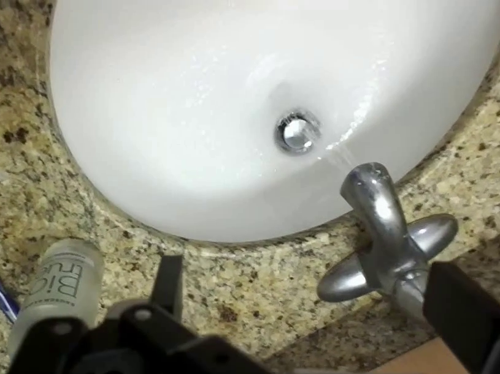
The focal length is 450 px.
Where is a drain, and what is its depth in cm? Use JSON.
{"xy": [297, 133], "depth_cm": 44.6}
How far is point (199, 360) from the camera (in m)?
0.089
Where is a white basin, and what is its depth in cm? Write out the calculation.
Location: (140, 122)
Edge pixels: (56, 121), (455, 121)
Span in the image = 455 - 56 = 399 px
Actual span ≈ 37.6 cm
Distance from the camera = focal length × actual span / span in the image = 450 × 37.6 / 399 = 42.4 cm
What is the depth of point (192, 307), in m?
0.474
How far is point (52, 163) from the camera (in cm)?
39.1
